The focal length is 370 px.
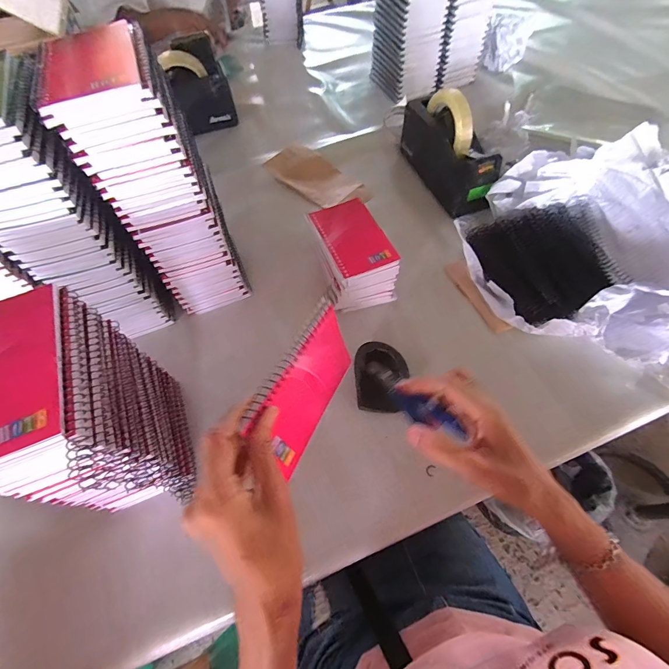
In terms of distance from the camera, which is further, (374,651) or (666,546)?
(666,546)

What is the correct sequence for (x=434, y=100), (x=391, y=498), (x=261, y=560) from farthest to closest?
(x=434, y=100) > (x=391, y=498) > (x=261, y=560)

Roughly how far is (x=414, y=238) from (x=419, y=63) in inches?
15.12

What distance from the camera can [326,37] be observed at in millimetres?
878

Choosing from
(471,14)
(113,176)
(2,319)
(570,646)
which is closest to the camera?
(570,646)

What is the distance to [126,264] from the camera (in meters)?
0.423

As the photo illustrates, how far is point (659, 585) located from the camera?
30.7 cm

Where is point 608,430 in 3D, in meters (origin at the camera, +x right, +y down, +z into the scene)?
(0.311, 0.110, 0.418)

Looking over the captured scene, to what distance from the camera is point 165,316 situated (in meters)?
0.498

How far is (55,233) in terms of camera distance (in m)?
0.362

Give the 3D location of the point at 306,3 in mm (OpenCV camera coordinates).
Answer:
(-141, -1691, 1879)

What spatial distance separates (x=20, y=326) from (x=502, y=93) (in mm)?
916

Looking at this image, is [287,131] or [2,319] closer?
[2,319]

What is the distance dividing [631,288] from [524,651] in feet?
1.319

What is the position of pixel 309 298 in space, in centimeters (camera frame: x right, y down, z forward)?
(-3.6, -5.1, 52.1)

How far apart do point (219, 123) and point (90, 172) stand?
0.442 metres

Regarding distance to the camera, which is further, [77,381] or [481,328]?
[481,328]

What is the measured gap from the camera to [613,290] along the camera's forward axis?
0.446 meters

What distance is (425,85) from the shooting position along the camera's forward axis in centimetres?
74.2

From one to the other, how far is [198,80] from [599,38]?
87.7cm

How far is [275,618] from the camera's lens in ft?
0.780

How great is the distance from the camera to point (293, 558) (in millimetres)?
243

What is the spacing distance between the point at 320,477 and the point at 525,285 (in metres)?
0.339
